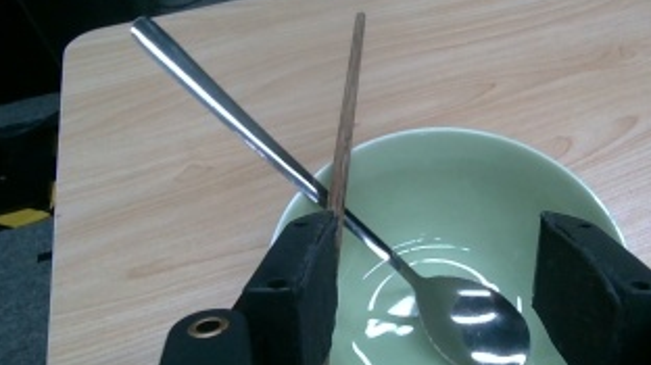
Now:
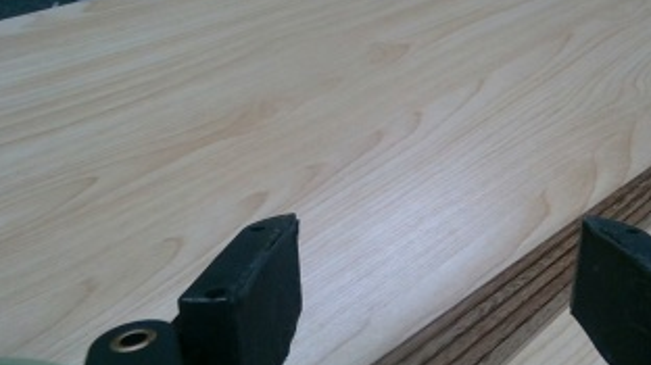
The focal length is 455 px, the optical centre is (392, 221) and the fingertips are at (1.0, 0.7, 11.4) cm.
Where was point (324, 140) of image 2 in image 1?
out of view
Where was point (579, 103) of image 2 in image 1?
out of view
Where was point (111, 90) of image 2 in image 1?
[493, 22]
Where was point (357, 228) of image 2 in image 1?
out of view
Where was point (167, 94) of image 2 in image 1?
[538, 30]
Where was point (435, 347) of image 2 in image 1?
out of view
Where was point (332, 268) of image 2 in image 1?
out of view
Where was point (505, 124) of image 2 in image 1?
out of view
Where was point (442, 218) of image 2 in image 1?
out of view
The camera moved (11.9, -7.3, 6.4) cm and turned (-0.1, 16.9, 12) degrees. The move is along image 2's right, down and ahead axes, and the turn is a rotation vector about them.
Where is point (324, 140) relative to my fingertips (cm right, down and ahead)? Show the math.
In image 1: out of view, so can't triangulate
Depth by eye ≈ 27.9 cm
Right of the camera = (x − centre x) × depth ÷ focal length = (324 − 392) × 27.9 ÷ 455 = -4.2 cm
Down from the camera = (y − centre y) × depth ÷ focal length = (140 − 221) × 27.9 ÷ 455 = -5.0 cm
From the fingertips = (right, down, depth) − fingertips = (-4.2, -5.0, 27.9) − (1.0, 0.7, 11.4) = (-5.2, -5.7, 16.5) cm
Between the fingers? no
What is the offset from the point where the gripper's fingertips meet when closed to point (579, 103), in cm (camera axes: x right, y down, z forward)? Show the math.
In image 1: out of view, so can't triangulate
Depth by eye ≈ 32.7 cm
Right of the camera = (x − centre x) × depth ÷ focal length = (579 − 392) × 32.7 ÷ 455 = 13.4 cm
Down from the camera = (y − centre y) × depth ÷ focal length = (103 − 221) × 32.7 ÷ 455 = -8.5 cm
From the fingertips = (right, down, depth) − fingertips = (13.4, -8.5, 32.7) − (1.0, 0.7, 11.4) = (12.4, -9.2, 21.3) cm
Between the fingers? no
